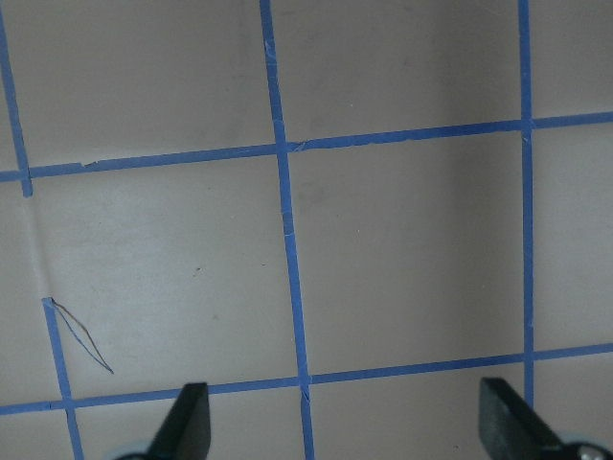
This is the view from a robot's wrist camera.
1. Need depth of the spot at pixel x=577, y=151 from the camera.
437 mm
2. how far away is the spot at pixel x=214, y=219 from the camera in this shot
437 mm
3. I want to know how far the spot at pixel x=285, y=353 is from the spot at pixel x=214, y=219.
156 mm
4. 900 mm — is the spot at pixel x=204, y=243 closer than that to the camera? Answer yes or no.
yes
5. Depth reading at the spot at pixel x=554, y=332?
468 mm
